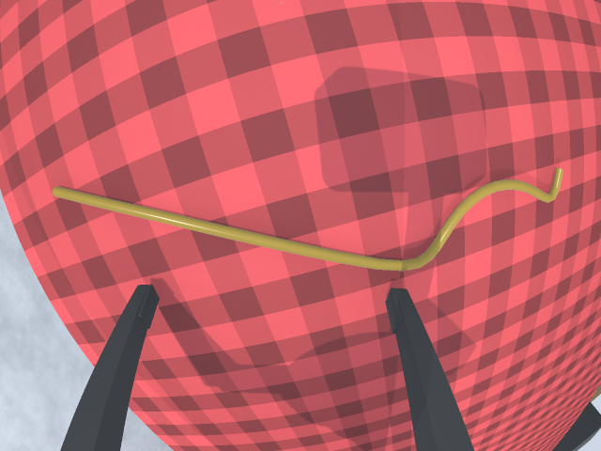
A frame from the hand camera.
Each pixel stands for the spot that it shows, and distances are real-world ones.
> Distance, the spot at column 225, row 0 to the spot at column 548, row 40? Use a full sentence.
The estimated distance from the spot at column 548, row 40 to the spot at column 225, row 0 is 6.5 inches.
> Find the distance between the spot at column 350, row 52 and the camera. Use a full sentence.
The camera sees the spot at column 350, row 52 at a depth of 3.9 inches.
> which one is more distant the spot at column 225, row 0 or the spot at column 486, row 131
Use a full sentence.
Comparing the spot at column 486, row 131 and the spot at column 225, row 0, the more distant object is the spot at column 486, row 131.
